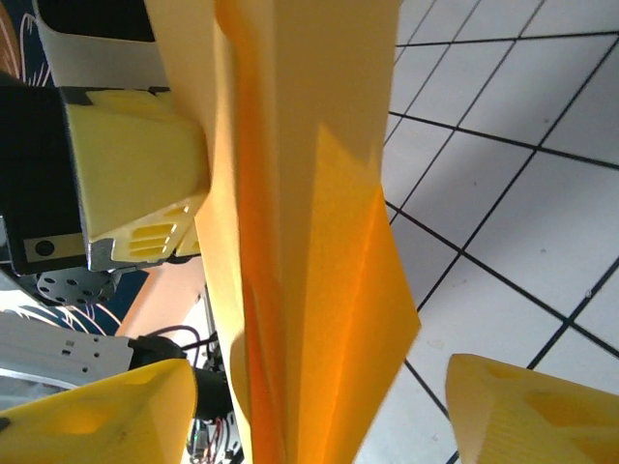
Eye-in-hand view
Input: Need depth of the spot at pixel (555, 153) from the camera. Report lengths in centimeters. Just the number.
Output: 28.7
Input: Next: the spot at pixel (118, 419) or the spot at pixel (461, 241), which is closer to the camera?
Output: spot at pixel (118, 419)
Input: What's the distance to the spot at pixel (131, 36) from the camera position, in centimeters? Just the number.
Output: 13.7
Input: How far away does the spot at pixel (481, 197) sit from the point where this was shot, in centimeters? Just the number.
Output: 32.4
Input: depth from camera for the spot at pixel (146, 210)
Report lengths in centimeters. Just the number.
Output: 8.9
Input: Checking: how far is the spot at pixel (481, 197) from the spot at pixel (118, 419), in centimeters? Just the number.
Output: 32.1
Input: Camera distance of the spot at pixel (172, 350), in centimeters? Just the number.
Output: 47.9
